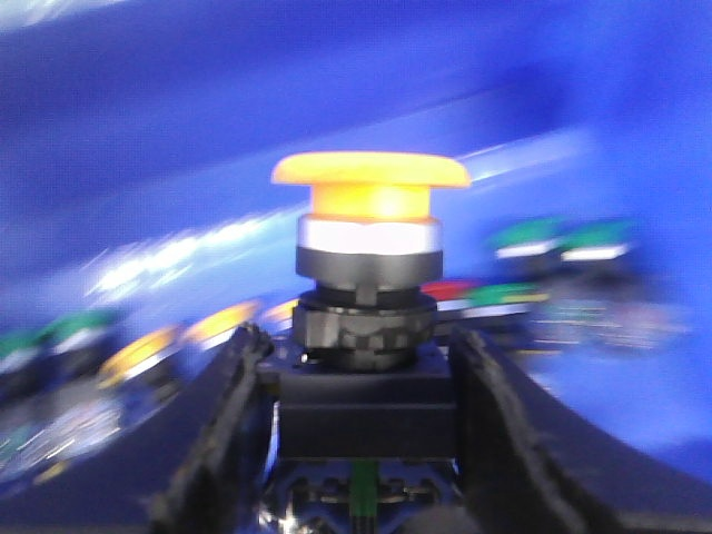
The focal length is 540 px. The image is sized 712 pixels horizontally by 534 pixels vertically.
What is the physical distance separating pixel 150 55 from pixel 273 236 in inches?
5.48

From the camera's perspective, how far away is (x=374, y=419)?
94mm

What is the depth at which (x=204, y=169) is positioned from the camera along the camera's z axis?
0.377m

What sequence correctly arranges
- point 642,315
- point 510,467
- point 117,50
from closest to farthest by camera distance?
point 510,467 < point 117,50 < point 642,315

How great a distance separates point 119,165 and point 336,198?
28.6 centimetres

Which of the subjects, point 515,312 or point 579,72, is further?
point 579,72

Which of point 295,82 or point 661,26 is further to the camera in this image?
point 295,82

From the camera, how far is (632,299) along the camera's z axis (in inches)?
12.39

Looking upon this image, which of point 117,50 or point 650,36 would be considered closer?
point 117,50

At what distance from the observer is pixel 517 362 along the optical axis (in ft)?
1.013

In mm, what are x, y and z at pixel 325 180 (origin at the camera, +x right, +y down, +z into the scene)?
(-6, -11, 98)

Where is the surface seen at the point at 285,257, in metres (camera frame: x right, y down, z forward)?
(-0.047, 0.010, 0.361)

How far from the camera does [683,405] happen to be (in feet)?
1.061

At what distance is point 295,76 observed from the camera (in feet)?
1.021

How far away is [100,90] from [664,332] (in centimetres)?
33.1

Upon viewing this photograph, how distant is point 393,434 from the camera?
9.4 cm

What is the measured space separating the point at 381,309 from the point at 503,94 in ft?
1.085

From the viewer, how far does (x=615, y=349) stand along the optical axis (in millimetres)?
334

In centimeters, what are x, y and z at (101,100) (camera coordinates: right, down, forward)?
(-13.2, -7.3, 28.6)

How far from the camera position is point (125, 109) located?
0.974ft

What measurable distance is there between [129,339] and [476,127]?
27.1 cm

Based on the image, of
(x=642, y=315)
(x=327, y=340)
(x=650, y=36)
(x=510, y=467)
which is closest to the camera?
(x=510, y=467)

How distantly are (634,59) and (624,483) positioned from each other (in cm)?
29.3
